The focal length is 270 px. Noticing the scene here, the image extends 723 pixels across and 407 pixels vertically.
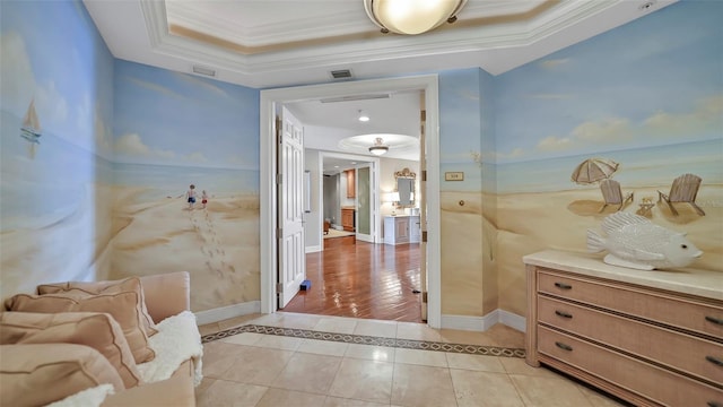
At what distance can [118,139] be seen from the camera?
2.40 meters

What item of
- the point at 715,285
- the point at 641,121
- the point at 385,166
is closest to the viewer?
the point at 715,285

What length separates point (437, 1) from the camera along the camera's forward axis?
5.42 ft

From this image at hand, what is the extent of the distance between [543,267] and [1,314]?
9.68 feet

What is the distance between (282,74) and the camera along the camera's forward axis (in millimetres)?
2662

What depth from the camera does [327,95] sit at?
2.84 m

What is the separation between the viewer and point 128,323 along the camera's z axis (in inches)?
52.2

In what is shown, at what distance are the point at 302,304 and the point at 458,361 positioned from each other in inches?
73.2

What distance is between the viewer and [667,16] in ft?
6.03

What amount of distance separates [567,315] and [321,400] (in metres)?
1.76

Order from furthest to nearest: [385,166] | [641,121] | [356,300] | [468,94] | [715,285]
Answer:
1. [385,166]
2. [356,300]
3. [468,94]
4. [641,121]
5. [715,285]

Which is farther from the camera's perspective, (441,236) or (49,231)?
(441,236)

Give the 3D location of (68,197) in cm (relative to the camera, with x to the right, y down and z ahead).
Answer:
(-186, -4, 168)

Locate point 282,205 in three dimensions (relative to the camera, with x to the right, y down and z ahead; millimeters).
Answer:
(-903, 19, 3047)

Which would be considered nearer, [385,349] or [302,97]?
[385,349]

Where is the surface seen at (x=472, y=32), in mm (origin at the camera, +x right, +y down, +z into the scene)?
(941, -1447, 2240)

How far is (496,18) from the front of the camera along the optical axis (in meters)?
2.19

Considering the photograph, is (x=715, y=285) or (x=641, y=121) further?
(x=641, y=121)

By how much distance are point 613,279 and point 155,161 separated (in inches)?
148

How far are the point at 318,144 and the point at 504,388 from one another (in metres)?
5.25

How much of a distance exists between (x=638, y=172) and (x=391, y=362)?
2.34 m

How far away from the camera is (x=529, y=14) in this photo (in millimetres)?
2133

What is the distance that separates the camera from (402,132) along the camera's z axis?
198 inches
